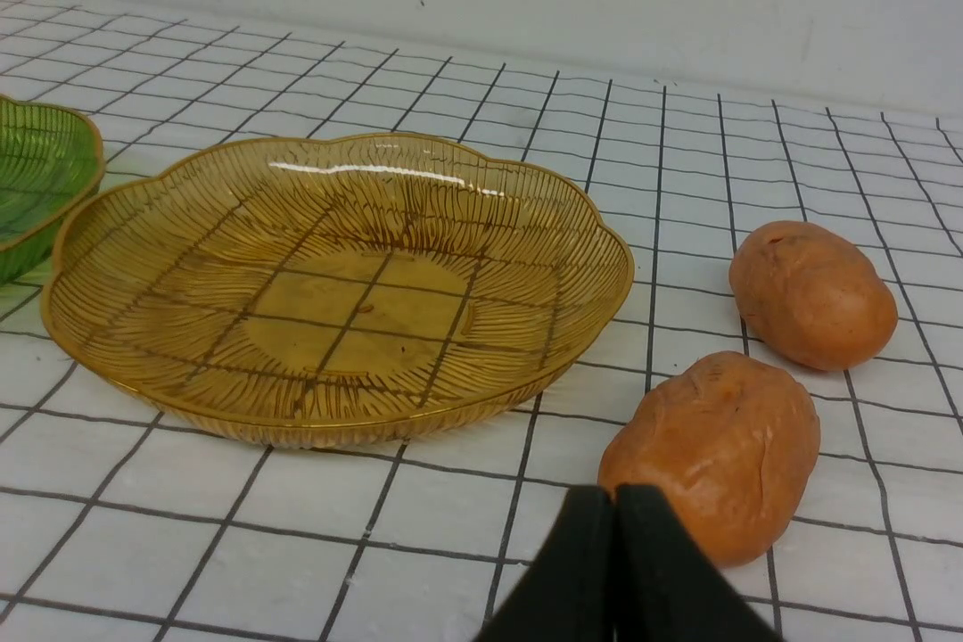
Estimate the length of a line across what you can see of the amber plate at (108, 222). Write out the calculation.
True size: about 24.0 cm
Opposite edges: (40, 303), (633, 279)
Size in pixels = sqrt((633 - 40)^2 + (303 - 279)^2) = 593 px
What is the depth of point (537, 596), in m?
0.09
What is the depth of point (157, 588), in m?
0.26
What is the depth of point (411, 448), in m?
0.32
